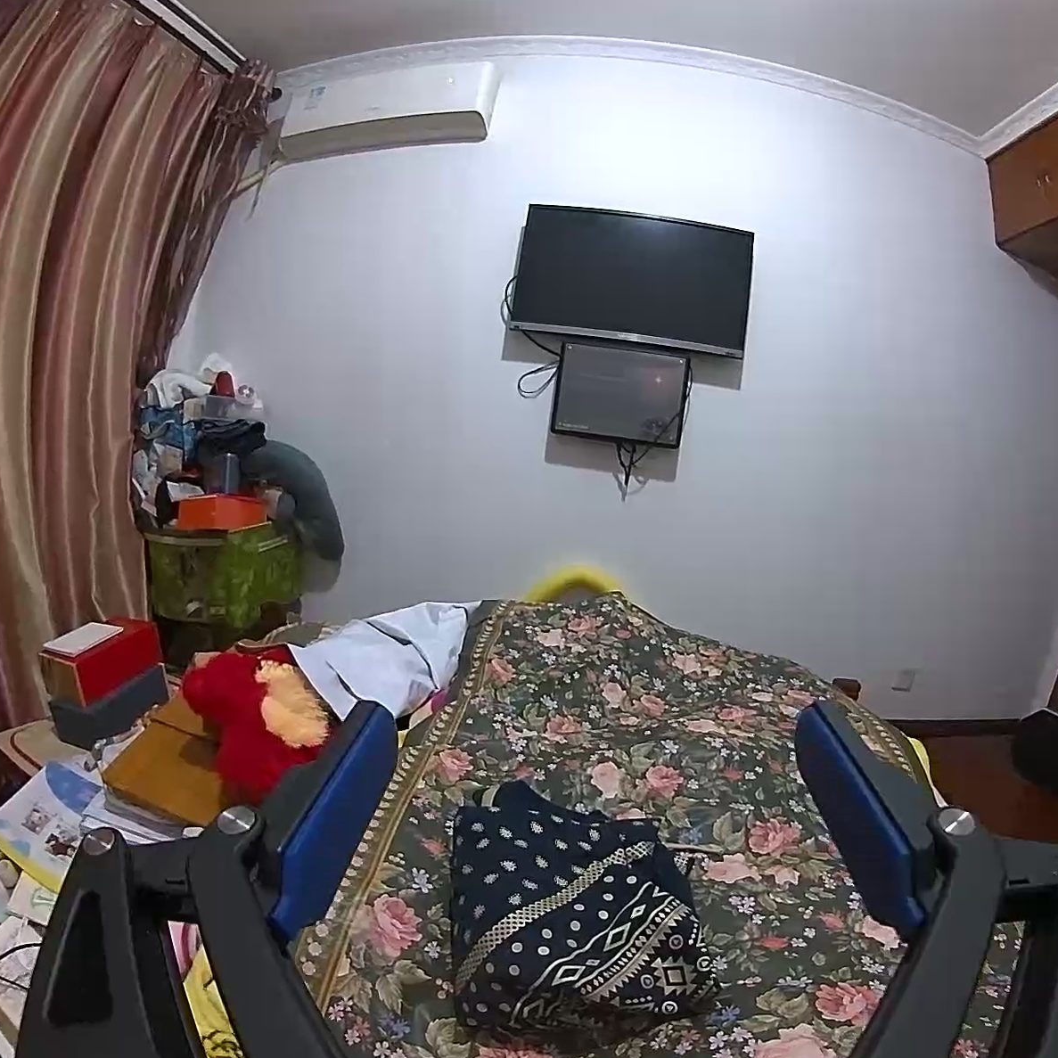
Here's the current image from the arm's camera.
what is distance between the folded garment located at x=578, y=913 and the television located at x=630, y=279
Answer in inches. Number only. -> 65.2
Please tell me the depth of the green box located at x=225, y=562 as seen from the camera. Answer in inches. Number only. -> 53.0
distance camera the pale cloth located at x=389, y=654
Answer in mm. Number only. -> 853
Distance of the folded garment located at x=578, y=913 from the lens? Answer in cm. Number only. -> 35.6
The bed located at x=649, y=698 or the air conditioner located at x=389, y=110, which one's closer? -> bed
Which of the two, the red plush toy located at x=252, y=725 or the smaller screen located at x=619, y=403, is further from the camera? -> smaller screen
